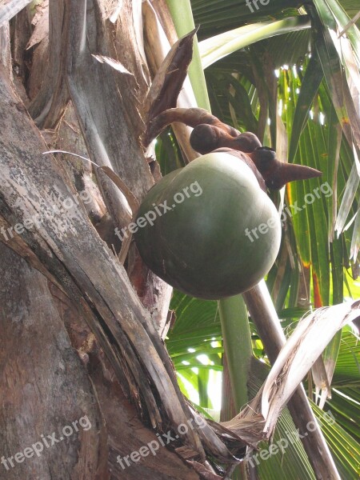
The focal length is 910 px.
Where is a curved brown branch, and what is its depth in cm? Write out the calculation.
Position in the image: (186, 119)
Edge pixels: (149, 123), (238, 130)
Apparent size = √((238 - 149)² + (130 - 123)²) = 89 px
Real size ≈ 18.8 cm
Depth = focal length · real size / apparent size = 910 · 18.8 / 89 = 192.2 cm
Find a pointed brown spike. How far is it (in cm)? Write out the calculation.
Position in the image: (289, 174)
Edge pixels: (265, 178), (322, 172)
Apparent size = √((322 - 265)² + (178 - 172)²) = 57 px
Real size ≈ 11.8 cm
Depth = focal length · real size / apparent size = 910 · 11.8 / 57 = 188.4 cm
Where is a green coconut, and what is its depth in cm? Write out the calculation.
Position in the image: (210, 227)
Edge pixels: (142, 202), (275, 254)
Apparent size = √((275 - 142)² + (254 - 202)²) = 143 px
Real size ≈ 27.1 cm
Depth = focal length · real size / apparent size = 910 · 27.1 / 143 = 172.5 cm
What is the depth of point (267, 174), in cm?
187.1
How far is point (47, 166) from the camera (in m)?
1.603
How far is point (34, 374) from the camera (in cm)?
166.7
